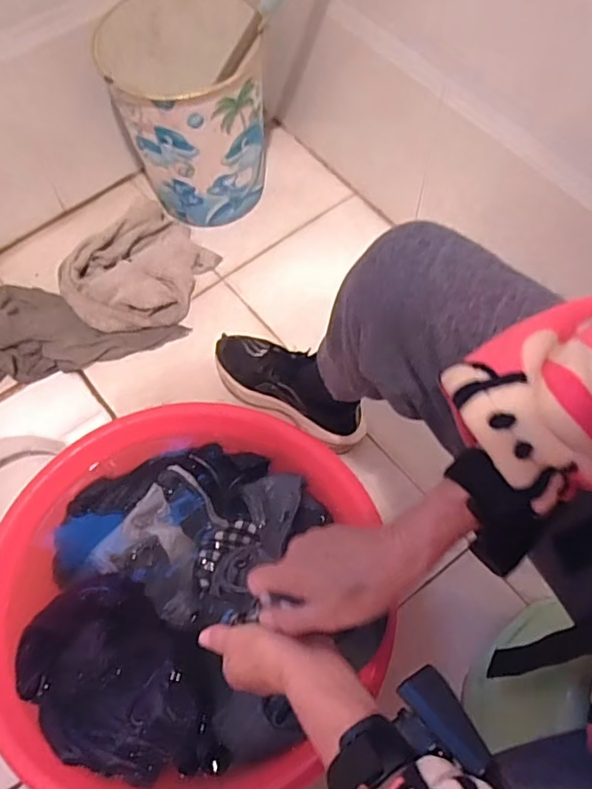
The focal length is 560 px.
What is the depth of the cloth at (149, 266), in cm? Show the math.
Edge pixels: (180, 223), (90, 327)
Actual span ≈ 23.9 cm
Span in pixels = √((180 − 90)² + (327 − 223)²) = 138 px
Depth = focal length × actual span ÷ span in pixels = 560 × 23.9 ÷ 138 = 97.0 cm
